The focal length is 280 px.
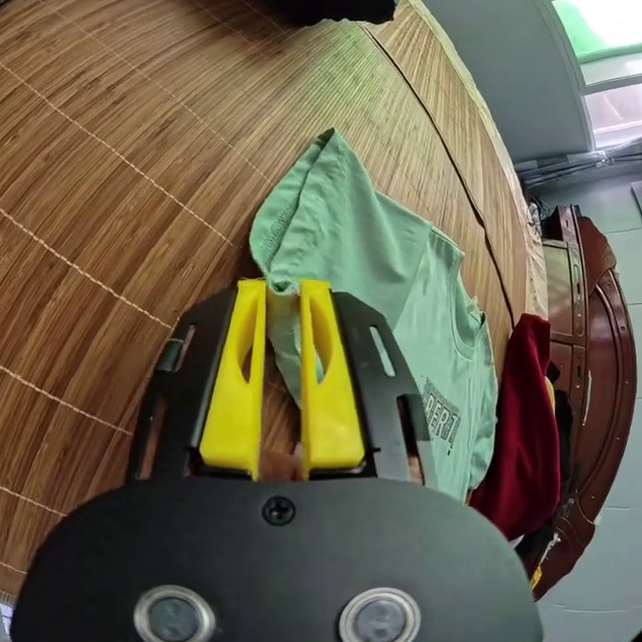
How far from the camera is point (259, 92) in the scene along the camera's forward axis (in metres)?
0.194

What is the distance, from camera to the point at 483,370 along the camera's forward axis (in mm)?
577

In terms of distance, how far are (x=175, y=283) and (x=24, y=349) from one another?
0.328 ft

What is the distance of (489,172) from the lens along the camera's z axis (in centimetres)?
78.8

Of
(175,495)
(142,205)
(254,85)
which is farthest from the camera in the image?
(254,85)

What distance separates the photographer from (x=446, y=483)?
19.33 inches

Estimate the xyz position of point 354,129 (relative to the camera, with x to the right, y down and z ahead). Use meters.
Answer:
(0.047, -0.223, 0.290)

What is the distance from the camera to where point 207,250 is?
0.174 metres

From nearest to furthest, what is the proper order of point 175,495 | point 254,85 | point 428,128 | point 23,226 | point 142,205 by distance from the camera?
point 175,495
point 23,226
point 142,205
point 254,85
point 428,128

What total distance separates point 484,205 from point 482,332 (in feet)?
1.154

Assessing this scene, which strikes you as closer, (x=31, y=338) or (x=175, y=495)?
(x=175, y=495)

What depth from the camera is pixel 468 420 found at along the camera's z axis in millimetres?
520

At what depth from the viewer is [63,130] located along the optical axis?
0.318 ft

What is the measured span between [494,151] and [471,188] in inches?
24.82

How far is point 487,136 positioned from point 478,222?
61.3cm

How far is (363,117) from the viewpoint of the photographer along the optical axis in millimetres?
304

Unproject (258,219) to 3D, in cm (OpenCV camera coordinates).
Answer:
(-4.4, -7.3, 19.4)

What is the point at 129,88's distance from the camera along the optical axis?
12.0 cm

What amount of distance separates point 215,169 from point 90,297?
12.2cm

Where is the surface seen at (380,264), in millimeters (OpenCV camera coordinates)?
(60, -54, 275)

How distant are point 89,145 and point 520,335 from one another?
3.470 feet

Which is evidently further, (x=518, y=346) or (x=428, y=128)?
(x=518, y=346)

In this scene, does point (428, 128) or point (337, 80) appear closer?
point (337, 80)
